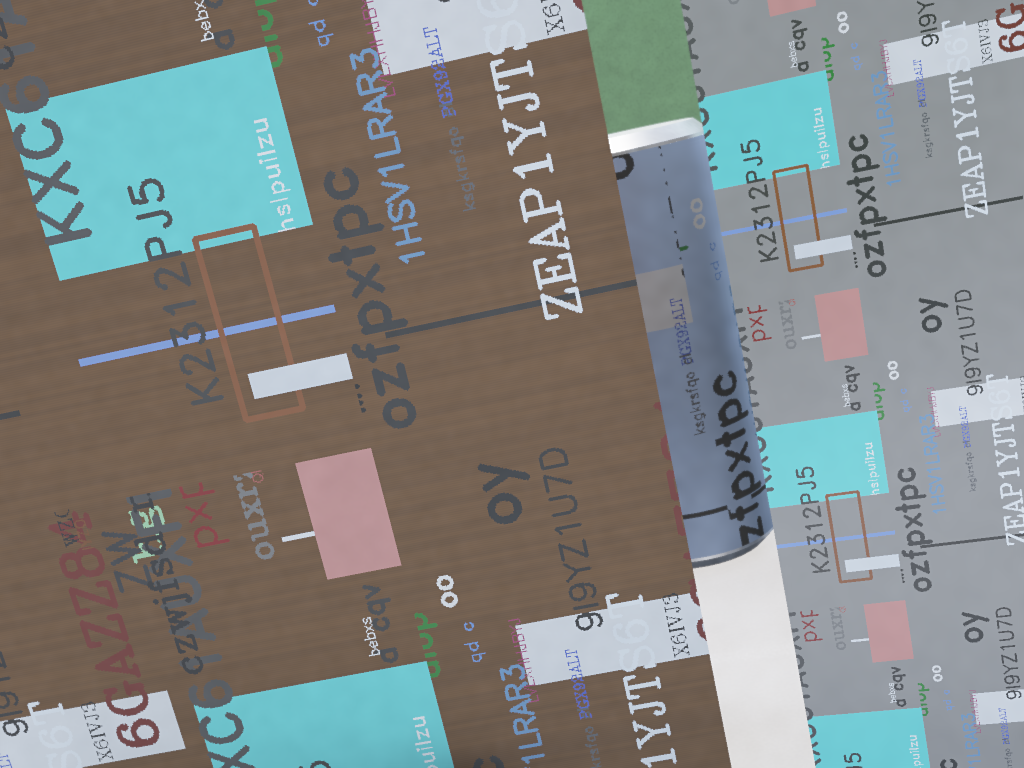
How far away from the viewer does the spot at pixel (154, 460) sit?
Around 203 mm.
From this vantage point, how far off is the spot at pixel (0, 662)?
Around 214 mm.
How far off is the spot at pixel (521, 30) from whoever took this picture?
Around 183 mm.
what depth is the spot at pixel (301, 587) at
Around 208 mm.
How far is the spot at pixel (960, 29) from me, looking through this camera?
Around 162 mm.
